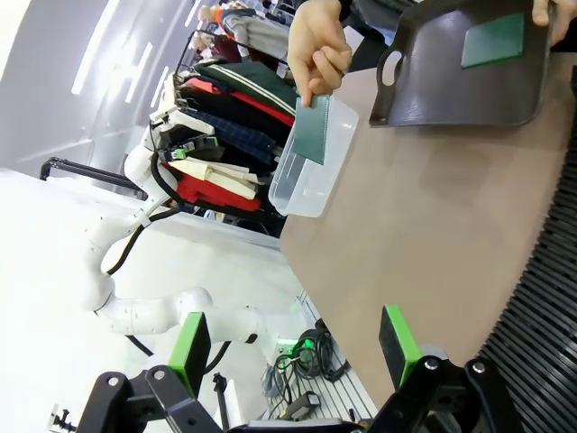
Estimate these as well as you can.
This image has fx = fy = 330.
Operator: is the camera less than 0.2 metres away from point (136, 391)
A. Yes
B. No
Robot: A. Yes
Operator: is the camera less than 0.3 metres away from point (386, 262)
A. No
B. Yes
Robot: A. No
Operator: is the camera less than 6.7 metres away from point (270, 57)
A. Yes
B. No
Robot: A. Yes
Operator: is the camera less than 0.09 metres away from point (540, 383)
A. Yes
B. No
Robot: B. No
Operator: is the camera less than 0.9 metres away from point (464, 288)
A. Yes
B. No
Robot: A. Yes
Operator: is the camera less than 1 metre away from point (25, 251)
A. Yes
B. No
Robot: B. No
